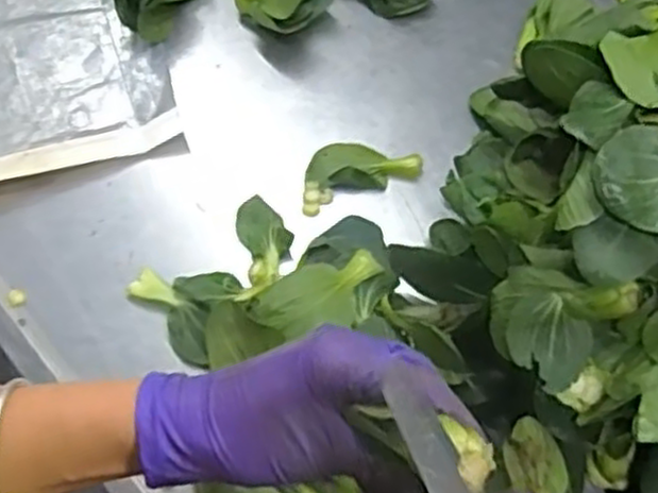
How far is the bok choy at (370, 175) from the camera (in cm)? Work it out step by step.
Opposite edges: (302, 200), (421, 157)
True size ≈ 11.1 cm
Size in the image = √((421 − 302)² + (200 − 157)²) = 127 px
Focal length ≈ 790 px
Distance = focal length × true size ÷ size in the image = 790 × 11.1 ÷ 127 = 69.0 cm
